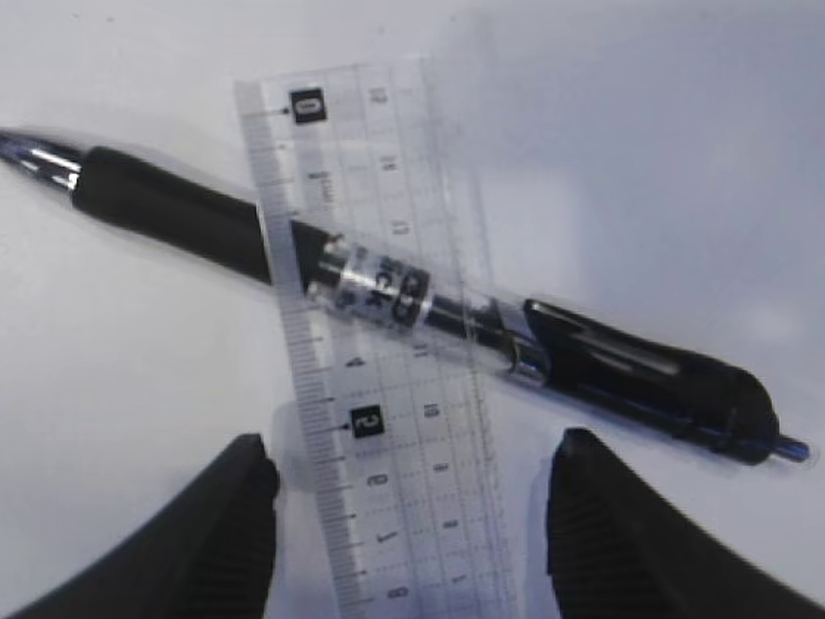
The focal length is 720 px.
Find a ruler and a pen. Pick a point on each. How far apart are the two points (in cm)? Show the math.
Ruler: pixel (342, 140), depth ≈ 12.4 cm
Pen: pixel (696, 398), depth ≈ 12.7 cm
Offset in the image plane ≈ 7.6 cm
Depth offset = 12.7 − 12.4 = 0.3 cm
Distance = √(offset in the image plane² + depth offset²) = √(7.6² + 0.3²) = 7.6 cm
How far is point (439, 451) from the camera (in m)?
0.130
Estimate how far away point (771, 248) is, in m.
0.135
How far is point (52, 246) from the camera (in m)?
0.123
